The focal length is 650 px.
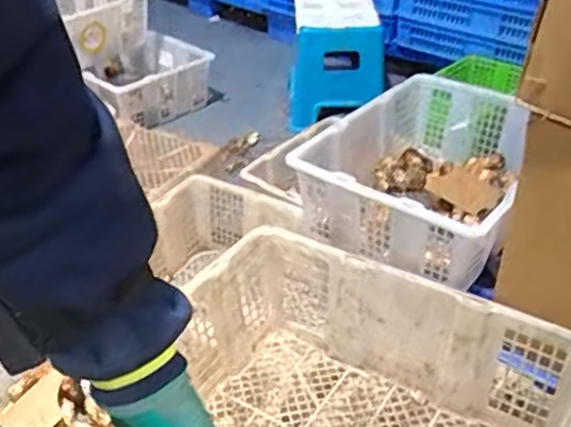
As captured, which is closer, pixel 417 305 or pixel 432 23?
pixel 417 305

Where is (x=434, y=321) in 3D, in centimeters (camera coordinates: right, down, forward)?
(18.5, 13.4, 80.5)

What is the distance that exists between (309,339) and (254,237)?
17.8 centimetres

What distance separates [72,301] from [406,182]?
2.668ft

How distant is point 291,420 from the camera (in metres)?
0.822

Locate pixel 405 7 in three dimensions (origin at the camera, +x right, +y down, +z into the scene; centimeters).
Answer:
(32.1, -55.0, 174.2)

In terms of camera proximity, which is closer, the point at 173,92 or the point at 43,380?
the point at 43,380

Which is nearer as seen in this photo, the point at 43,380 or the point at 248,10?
the point at 43,380

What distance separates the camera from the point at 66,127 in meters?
0.351

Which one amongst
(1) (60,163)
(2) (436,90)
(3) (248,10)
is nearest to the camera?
(1) (60,163)

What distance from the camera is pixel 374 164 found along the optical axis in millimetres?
1206

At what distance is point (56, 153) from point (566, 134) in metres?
0.578

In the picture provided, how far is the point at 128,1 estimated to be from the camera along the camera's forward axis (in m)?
1.801

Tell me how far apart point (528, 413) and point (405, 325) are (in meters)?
0.177

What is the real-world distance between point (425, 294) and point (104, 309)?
0.480 metres

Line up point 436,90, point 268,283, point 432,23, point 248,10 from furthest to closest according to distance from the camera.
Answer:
point 248,10
point 432,23
point 436,90
point 268,283

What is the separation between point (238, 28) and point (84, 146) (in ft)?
6.359

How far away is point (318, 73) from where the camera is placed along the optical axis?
5.571ft

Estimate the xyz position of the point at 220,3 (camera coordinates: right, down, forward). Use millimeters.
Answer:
(-222, -720, 2233)

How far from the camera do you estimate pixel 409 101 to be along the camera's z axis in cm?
130.8

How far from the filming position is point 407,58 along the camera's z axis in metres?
1.785

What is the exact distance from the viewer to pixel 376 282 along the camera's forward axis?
822mm

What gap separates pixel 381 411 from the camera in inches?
32.61
